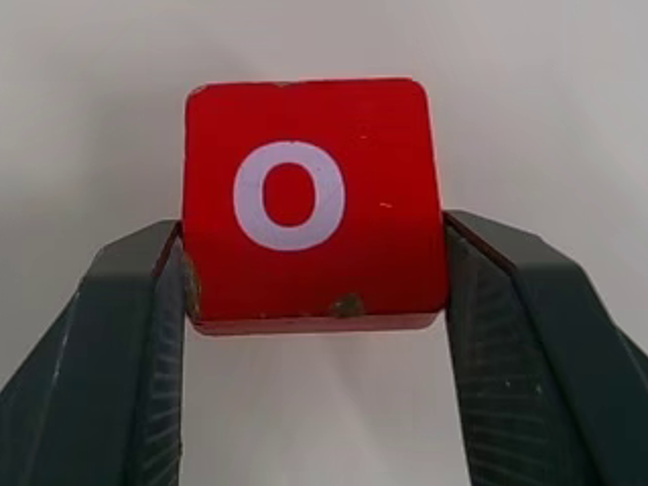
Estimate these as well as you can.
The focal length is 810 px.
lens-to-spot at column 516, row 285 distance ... 0.076 meters
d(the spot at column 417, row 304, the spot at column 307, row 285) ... 0.013 meters
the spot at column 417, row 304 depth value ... 0.098 meters
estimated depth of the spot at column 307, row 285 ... 0.098 meters
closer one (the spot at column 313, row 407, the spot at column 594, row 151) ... the spot at column 313, row 407
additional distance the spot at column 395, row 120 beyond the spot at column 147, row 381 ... 0.037 meters
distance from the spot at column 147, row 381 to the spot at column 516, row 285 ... 0.035 meters
